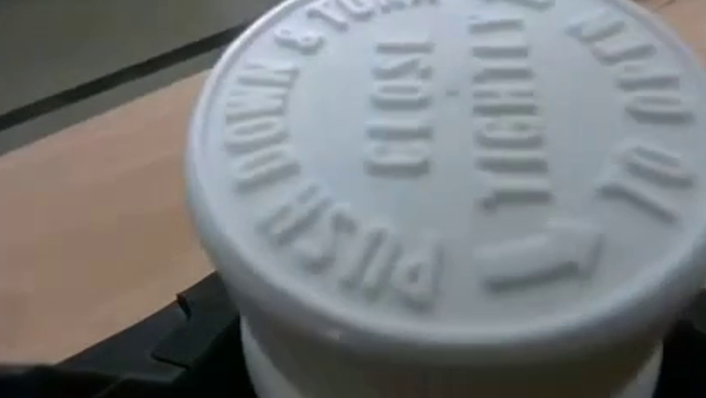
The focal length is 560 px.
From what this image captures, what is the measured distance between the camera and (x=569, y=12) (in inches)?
2.68

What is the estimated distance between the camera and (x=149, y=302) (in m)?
0.149

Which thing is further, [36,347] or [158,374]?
[36,347]

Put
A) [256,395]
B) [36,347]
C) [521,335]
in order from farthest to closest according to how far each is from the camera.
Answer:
[36,347], [256,395], [521,335]

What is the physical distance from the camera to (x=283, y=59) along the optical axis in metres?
0.069

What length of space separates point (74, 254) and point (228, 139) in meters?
0.121

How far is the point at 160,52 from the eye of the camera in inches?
66.93

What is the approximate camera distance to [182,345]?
0.065m

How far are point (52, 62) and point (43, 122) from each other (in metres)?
0.262

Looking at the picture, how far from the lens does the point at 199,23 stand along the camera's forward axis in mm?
1761

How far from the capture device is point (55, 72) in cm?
170.9

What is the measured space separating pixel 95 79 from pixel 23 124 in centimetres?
22.4

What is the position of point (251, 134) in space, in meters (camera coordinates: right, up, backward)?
(-0.011, 0.007, -0.062)

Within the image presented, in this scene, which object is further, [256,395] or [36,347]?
[36,347]

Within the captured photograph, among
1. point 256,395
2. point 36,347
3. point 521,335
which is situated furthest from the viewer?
point 36,347

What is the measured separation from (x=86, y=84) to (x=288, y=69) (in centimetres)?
178.7

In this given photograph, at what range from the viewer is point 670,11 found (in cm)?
26.3

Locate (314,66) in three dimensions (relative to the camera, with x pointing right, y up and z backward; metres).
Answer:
(-0.005, 0.016, -0.067)

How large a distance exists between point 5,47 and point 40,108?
384 mm

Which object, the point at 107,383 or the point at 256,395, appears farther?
the point at 256,395

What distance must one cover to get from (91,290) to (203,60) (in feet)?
5.290

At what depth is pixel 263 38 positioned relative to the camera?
0.071 m

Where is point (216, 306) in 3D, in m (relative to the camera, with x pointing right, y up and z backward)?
(-0.018, -0.014, -0.075)
